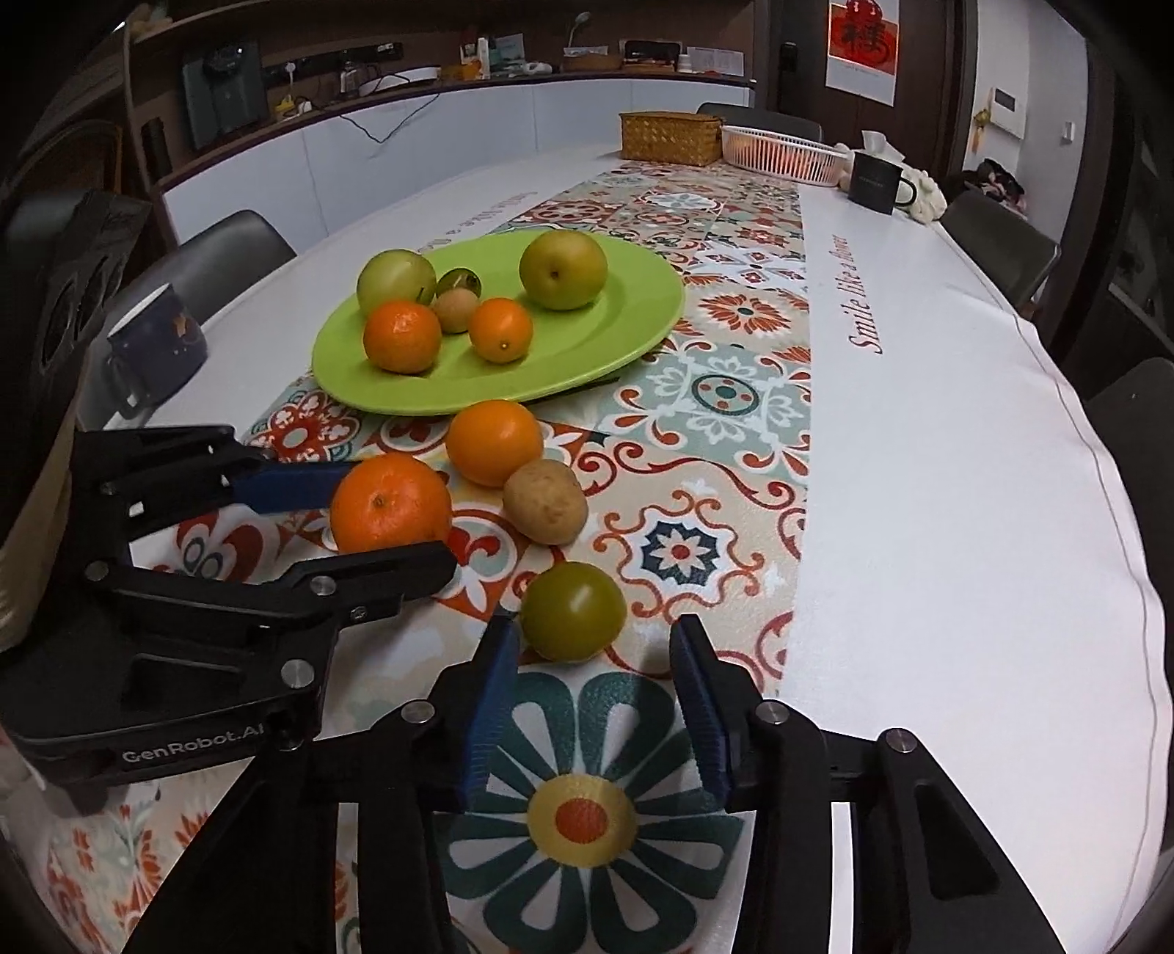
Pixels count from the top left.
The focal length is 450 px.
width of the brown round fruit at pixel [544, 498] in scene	24 mm
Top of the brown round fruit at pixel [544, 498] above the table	25 mm
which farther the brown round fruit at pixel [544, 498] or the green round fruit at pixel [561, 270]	the green round fruit
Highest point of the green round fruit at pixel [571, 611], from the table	24 mm
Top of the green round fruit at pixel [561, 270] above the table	50 mm
